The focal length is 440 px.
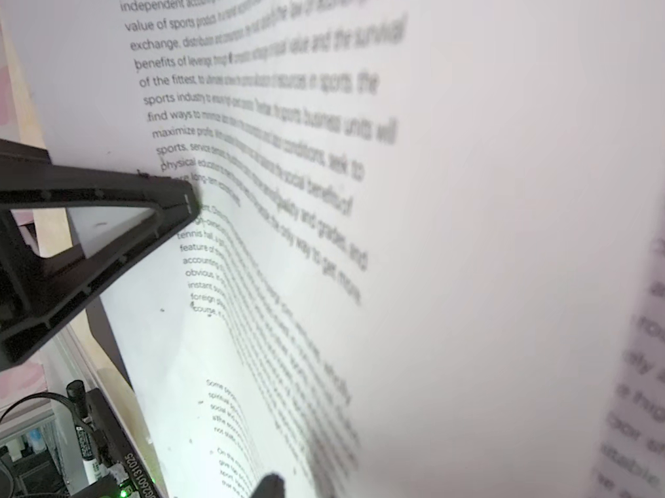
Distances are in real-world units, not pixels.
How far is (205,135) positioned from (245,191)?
0.091 feet

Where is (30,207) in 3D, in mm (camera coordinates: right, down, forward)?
(-89, -12, 137)

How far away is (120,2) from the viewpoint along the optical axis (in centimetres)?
15.0

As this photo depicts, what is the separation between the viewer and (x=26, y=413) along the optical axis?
65.5 cm

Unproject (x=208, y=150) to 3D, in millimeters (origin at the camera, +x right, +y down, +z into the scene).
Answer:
(-42, -32, 155)

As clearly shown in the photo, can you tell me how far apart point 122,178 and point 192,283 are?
5.0cm

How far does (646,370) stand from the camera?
69mm

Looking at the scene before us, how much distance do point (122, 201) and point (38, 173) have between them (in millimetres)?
23

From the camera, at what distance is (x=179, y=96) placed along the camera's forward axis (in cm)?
15.4

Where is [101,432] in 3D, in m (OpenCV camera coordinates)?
(-0.203, 0.153, 0.407)

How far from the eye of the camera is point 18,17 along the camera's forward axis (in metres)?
0.161

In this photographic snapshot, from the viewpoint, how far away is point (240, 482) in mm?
208

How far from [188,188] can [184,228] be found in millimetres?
15

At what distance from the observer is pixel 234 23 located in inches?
4.82

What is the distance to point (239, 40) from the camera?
122 mm

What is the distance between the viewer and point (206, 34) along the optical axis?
0.136m
